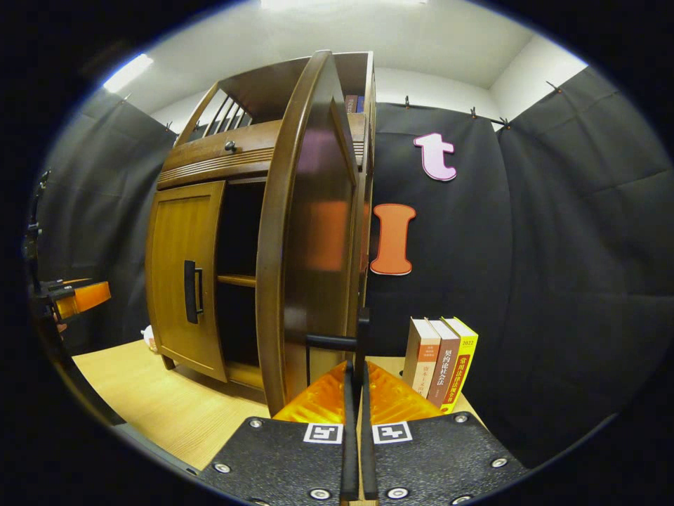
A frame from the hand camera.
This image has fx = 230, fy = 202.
**What's the camera's distance to point (501,313)? Give it in m.**
0.718

**Figure out whether point (335,426) or point (499,379) is nearer the camera.**
point (335,426)

**How far back from point (182,166) is point (467,123) along the optical axis? Give it in m.**
0.402

**Could you estimate how far point (369,261) is from the camera? Give it in m.**
0.839

**Tell me how far it is between point (182,166) and point (467,123). Give it in m.**
1.257

**What distance is point (520,150) from the camera at? Give it in m.**
0.686

**How far is point (335,426) located from point (520,150)? Give it in m.**
1.237

**What is the direct line distance between point (369,261) and point (501,313)? Give it in m.**
0.619

